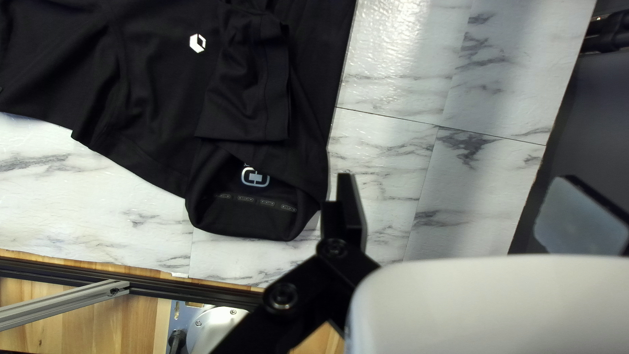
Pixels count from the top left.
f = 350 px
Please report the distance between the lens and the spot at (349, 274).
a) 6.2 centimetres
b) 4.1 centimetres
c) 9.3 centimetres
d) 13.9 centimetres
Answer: c)
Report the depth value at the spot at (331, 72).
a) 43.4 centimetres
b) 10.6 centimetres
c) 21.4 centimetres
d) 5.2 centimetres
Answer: a)
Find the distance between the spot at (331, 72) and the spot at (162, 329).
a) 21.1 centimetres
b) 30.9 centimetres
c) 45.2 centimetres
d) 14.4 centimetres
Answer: c)
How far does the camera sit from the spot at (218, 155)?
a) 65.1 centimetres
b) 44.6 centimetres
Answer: b)
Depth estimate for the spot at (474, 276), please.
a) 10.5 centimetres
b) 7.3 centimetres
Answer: b)
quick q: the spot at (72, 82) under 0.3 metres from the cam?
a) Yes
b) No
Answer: b)
